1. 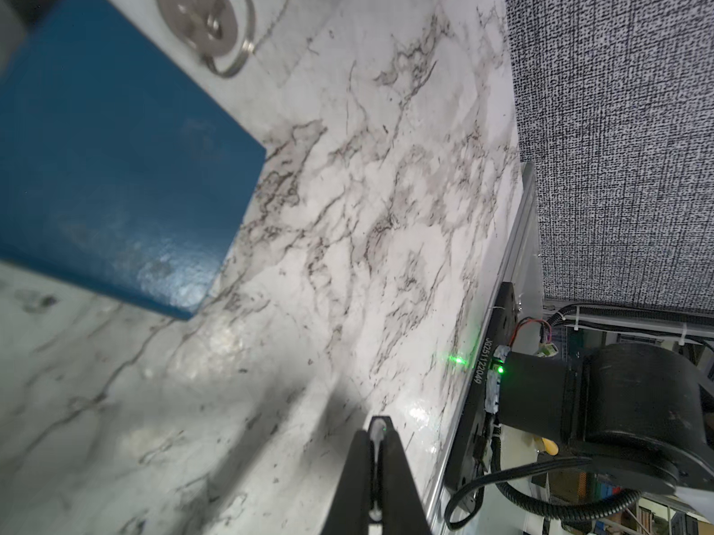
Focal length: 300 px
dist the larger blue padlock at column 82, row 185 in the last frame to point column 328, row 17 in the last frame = 9.9 cm.
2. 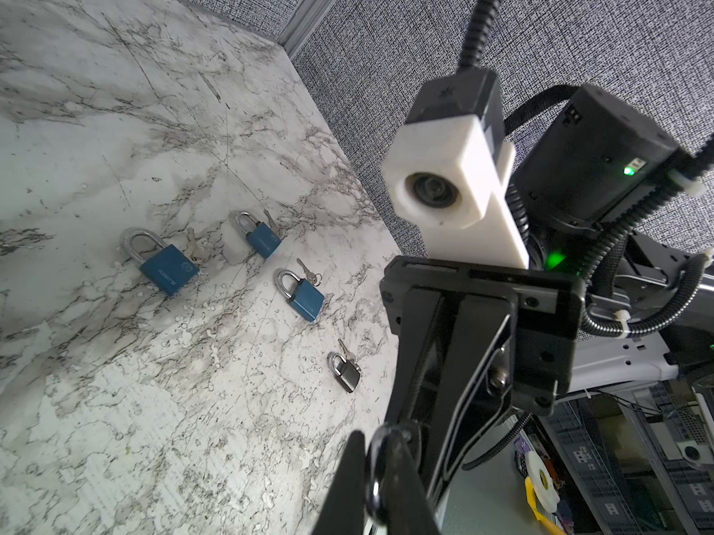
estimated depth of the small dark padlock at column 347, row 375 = 40.9 cm.
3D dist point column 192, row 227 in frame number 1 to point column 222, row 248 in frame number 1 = 0.7 cm.
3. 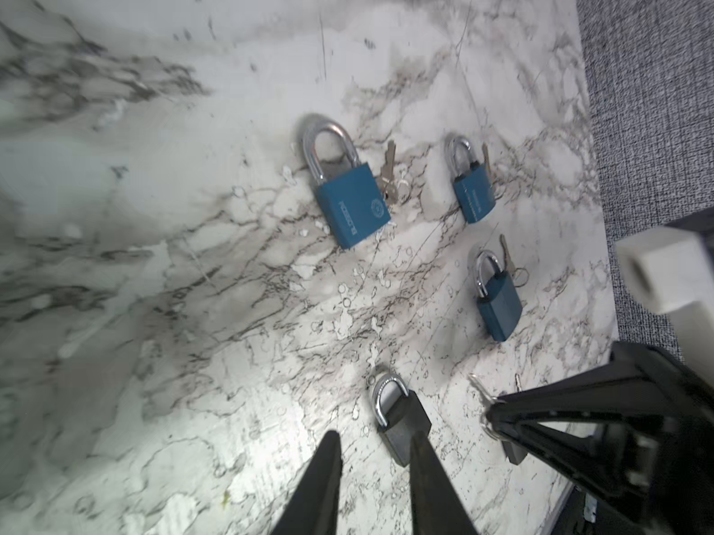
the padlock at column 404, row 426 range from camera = 17.8 cm.
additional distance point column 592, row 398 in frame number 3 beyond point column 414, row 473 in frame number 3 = 7.4 cm.
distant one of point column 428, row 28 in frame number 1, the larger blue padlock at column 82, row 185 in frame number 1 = Point column 428, row 28 in frame number 1.
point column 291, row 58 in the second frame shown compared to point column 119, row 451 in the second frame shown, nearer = Point column 119, row 451 in the second frame shown.
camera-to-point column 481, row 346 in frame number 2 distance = 12.3 cm.
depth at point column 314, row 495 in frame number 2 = 31.3 cm.
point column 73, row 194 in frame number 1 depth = 5.2 cm.
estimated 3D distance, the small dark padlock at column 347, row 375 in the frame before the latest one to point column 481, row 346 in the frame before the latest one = 31.2 cm.
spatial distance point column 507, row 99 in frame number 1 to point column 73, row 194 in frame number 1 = 35.5 cm.
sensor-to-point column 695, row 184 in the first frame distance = 34.9 cm.
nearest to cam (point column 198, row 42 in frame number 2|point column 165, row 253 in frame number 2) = Point column 165, row 253 in frame number 2.
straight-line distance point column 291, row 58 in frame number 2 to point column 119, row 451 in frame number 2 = 77.7 cm.
